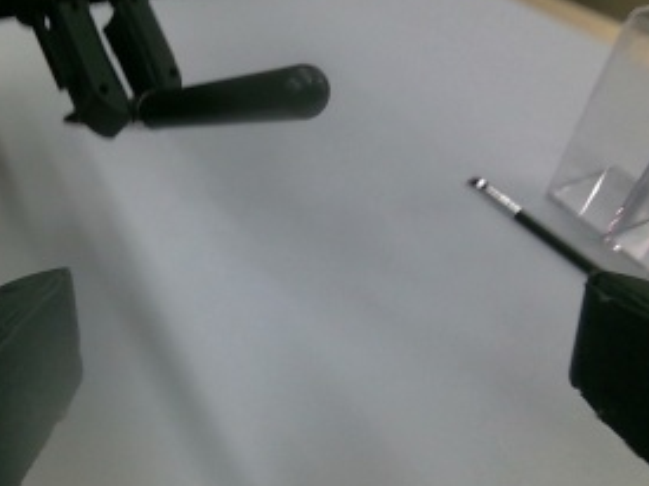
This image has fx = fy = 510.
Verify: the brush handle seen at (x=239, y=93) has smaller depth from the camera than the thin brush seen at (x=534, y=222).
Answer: Yes
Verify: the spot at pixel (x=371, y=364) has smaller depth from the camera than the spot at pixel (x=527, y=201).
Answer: Yes
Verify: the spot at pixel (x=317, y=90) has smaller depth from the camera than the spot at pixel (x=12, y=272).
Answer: Yes
